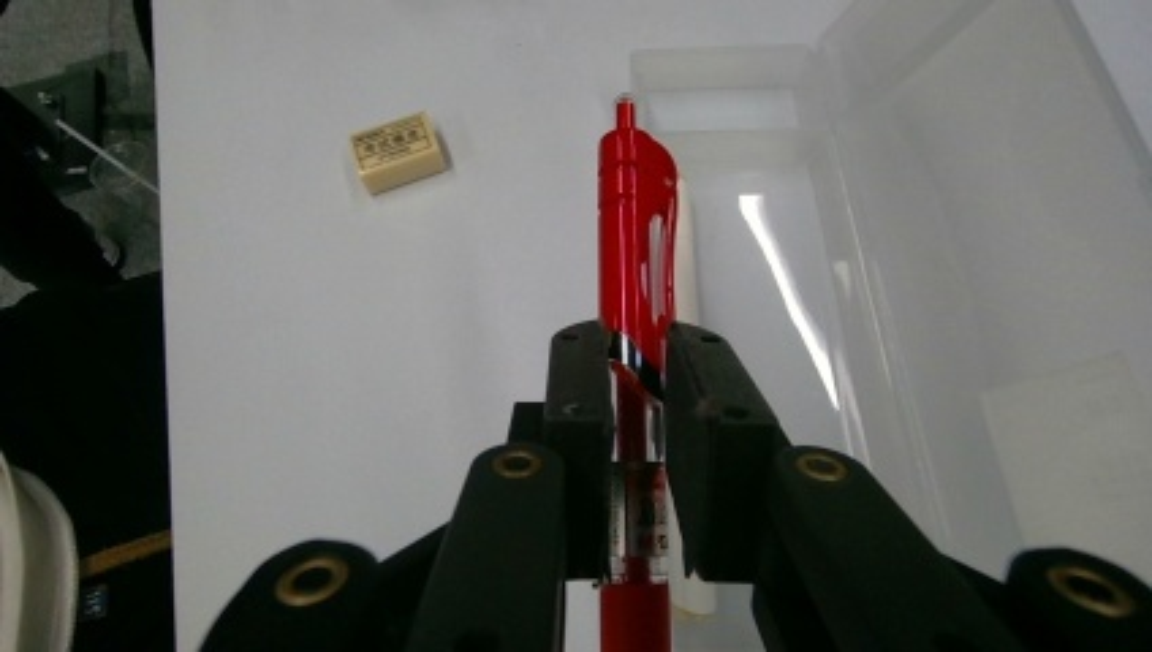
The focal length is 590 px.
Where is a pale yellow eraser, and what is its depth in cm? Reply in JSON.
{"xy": [398, 153], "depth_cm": 22.4}
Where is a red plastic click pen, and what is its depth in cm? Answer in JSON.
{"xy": [637, 167], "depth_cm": 9.7}
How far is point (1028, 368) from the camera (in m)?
0.141
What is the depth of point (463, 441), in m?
0.191
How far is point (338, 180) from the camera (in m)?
0.236
